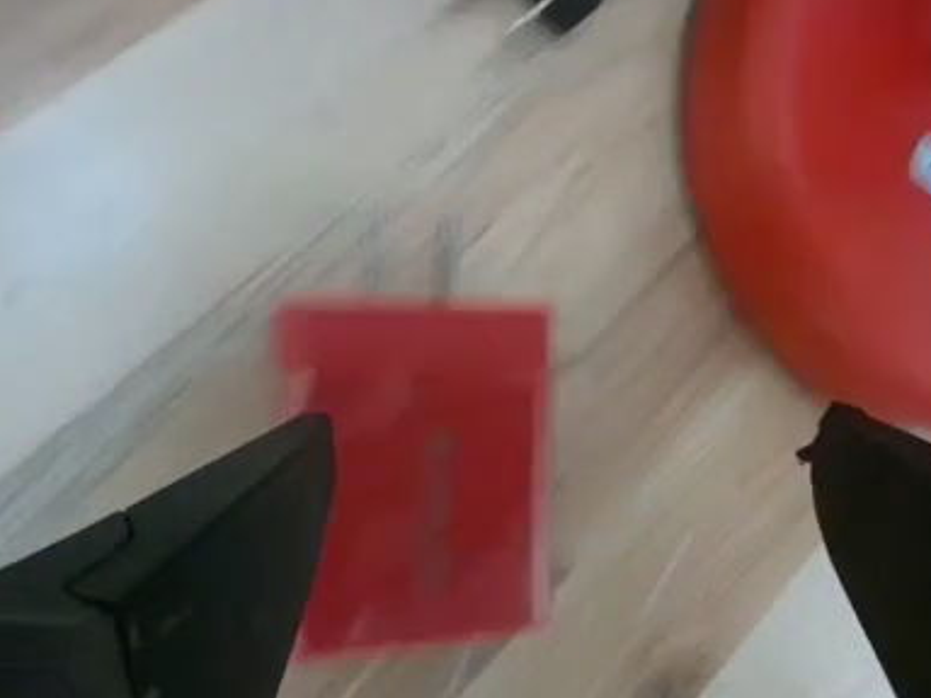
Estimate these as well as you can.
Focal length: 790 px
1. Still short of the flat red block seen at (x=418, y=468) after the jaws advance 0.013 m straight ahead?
yes
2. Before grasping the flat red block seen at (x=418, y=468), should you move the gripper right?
no
